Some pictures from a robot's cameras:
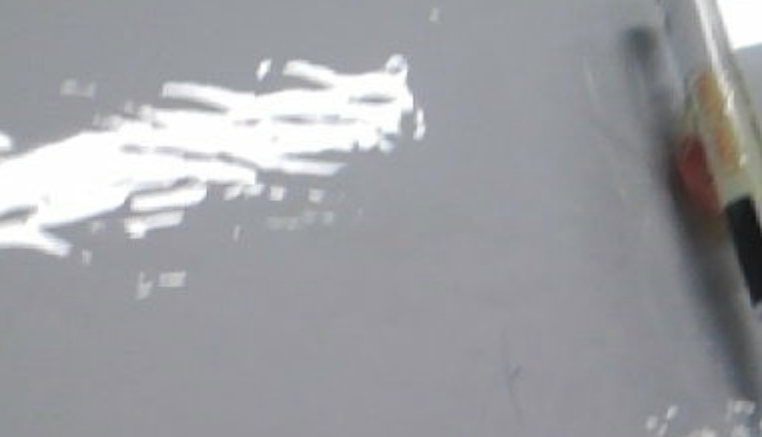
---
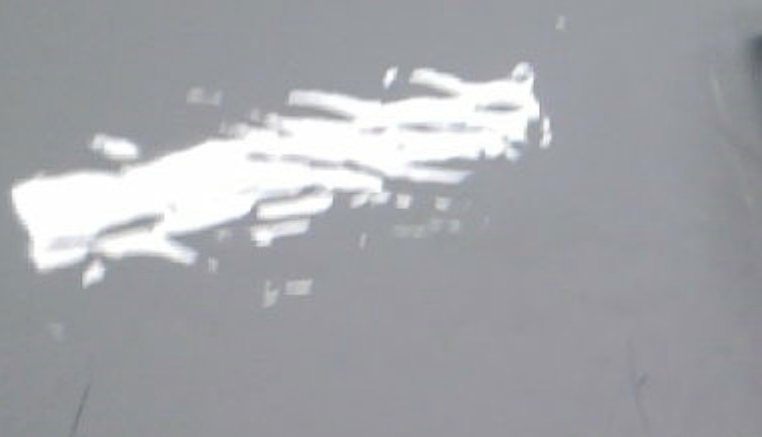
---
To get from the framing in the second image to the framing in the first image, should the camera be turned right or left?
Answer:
Right
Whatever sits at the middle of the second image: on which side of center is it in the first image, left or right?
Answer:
Left
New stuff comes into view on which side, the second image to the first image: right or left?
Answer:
Right
